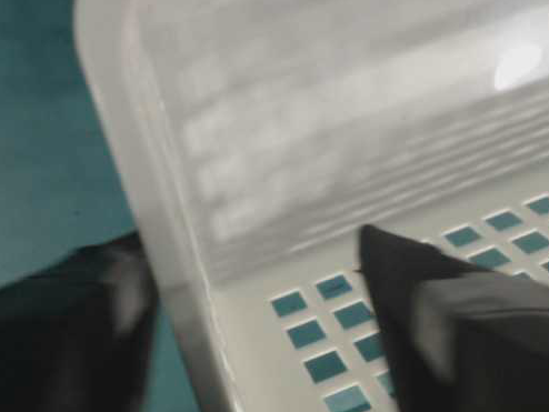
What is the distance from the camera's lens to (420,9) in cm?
22.5

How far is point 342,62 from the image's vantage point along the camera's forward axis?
224 millimetres

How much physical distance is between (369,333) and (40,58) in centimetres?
12.3

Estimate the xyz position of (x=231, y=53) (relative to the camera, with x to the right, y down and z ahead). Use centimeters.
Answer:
(-1.3, -4.6, 21.3)

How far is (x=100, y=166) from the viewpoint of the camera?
215mm

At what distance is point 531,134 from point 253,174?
105mm

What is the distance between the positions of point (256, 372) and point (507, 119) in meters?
0.13

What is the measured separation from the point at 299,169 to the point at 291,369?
0.07 meters

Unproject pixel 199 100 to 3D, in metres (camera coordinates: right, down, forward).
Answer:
(-0.023, -0.032, 0.215)

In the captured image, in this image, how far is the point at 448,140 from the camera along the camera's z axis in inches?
9.70

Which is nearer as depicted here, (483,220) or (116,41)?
(116,41)

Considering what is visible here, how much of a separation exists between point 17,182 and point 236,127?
68 millimetres

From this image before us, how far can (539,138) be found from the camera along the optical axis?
0.26m

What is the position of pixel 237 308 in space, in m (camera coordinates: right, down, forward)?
(-0.012, 0.033, 0.229)

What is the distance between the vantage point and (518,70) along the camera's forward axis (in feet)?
0.80

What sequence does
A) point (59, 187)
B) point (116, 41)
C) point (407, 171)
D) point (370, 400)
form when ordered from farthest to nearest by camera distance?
1. point (407, 171)
2. point (59, 187)
3. point (370, 400)
4. point (116, 41)

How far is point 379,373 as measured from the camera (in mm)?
193

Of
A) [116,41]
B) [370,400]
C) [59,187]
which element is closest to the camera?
[116,41]

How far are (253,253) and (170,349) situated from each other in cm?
4.5

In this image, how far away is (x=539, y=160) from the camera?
259 mm

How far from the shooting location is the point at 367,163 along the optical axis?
0.24 m

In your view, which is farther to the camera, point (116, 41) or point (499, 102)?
point (499, 102)
